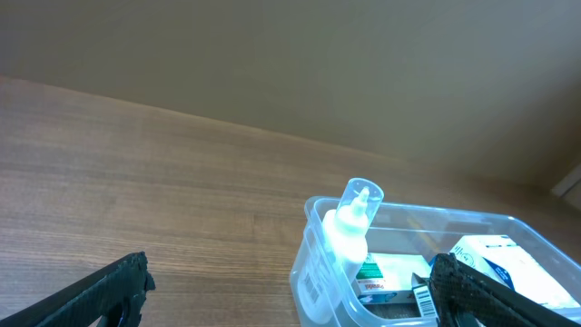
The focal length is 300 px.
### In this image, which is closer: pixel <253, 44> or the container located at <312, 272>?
container located at <312, 272>

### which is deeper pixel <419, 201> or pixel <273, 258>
pixel <419, 201>

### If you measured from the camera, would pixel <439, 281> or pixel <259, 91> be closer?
pixel <439, 281>

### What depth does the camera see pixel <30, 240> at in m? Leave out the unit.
0.26

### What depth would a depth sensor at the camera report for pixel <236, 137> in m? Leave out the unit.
0.56

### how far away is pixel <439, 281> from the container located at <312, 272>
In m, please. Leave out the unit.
0.18

